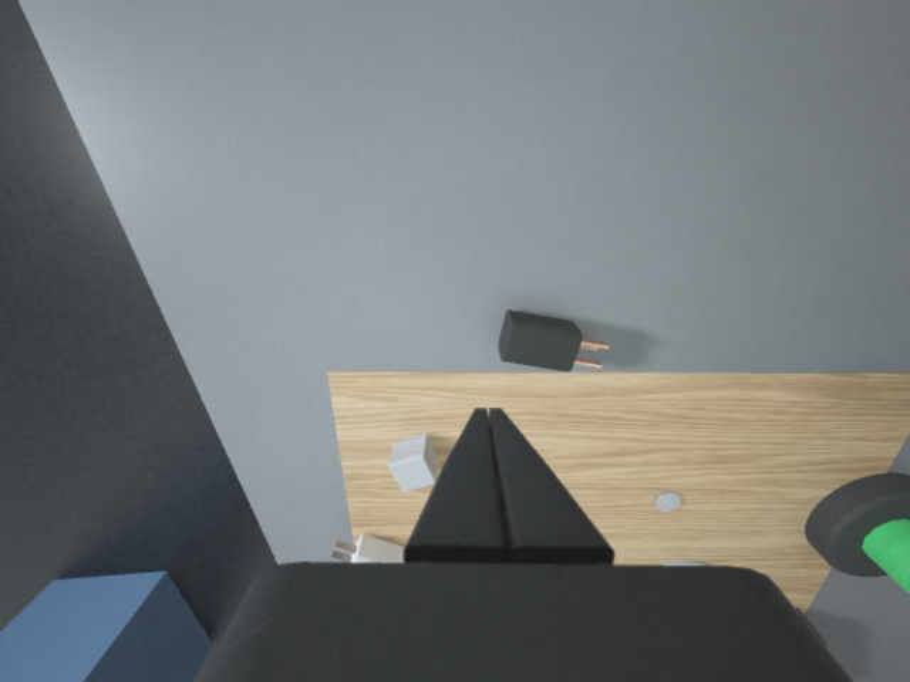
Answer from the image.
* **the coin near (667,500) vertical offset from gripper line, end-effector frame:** down: 14.4 cm
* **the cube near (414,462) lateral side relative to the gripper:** left
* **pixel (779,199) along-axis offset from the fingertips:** 10.5 cm
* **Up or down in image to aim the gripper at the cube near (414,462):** down
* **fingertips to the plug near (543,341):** right: 3.7 cm, then up: 0.0 cm, then forward: 7.9 cm
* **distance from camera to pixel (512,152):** 19.8 cm
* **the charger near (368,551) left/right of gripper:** left
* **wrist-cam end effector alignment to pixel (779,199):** right: 16.5 cm, then up: 7.4 cm
